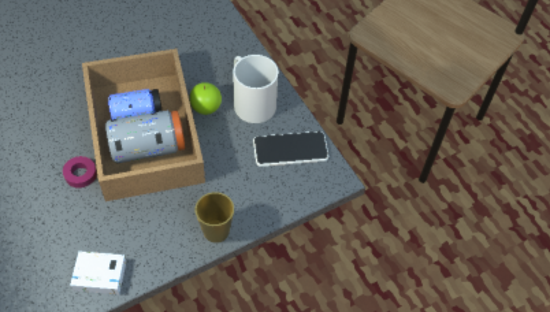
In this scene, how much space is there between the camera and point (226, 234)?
1359mm

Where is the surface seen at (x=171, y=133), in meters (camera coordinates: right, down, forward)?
(-0.203, -0.044, 1.411)

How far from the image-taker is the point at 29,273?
4.352ft

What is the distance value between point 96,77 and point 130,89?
76 millimetres

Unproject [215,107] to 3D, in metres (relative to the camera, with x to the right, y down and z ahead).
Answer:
(-0.125, -0.102, 1.514)

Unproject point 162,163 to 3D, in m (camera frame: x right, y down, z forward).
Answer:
(-0.231, 0.016, 1.468)

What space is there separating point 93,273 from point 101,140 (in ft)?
1.031

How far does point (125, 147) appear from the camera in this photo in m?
1.399

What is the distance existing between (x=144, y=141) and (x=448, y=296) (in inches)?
51.02

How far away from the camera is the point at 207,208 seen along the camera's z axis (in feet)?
4.459

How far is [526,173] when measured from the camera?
256.7 cm

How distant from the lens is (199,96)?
4.917 ft

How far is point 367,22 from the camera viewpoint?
7.608 ft

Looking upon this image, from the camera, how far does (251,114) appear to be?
151.3cm

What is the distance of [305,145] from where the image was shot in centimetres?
149.9

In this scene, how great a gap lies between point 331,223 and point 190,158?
103.8cm
